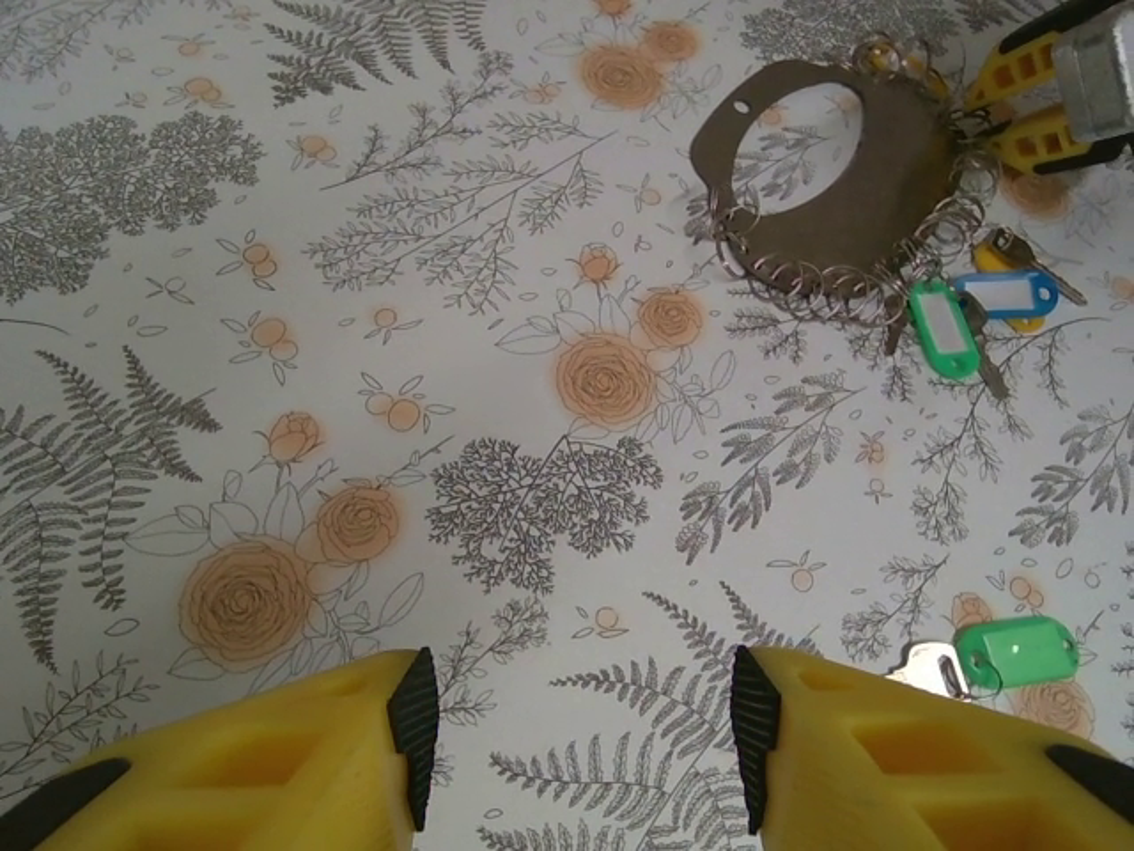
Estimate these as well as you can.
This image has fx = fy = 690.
If the goal is to get the loose green key at (1014, 651) nearer the photo's vertical midline, should I tap its left or right side?
right
For the longest reach from an image edge to the loose green key at (1014, 651), should the arm enter from the left or right edge?
left
